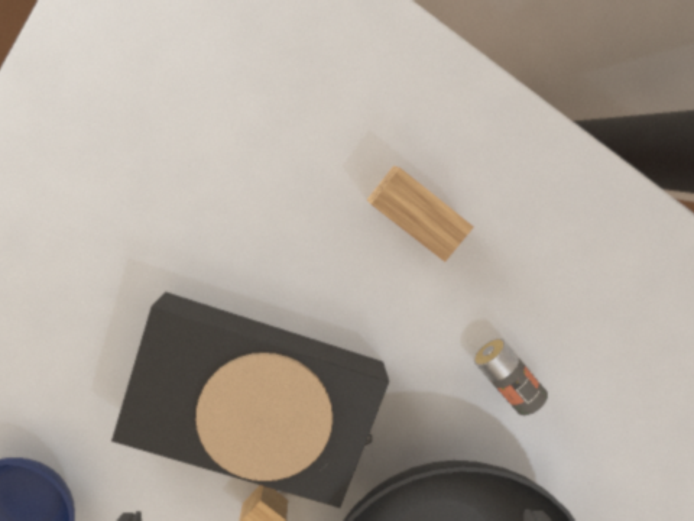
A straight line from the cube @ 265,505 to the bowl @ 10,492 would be 18.7 centimetres long.
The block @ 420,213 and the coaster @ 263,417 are 16.4 centimetres apart.
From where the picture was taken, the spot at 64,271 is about 38.0 centimetres away.
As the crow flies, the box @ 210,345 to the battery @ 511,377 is 20.0 centimetres.
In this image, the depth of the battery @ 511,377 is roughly 38.5 centimetres.
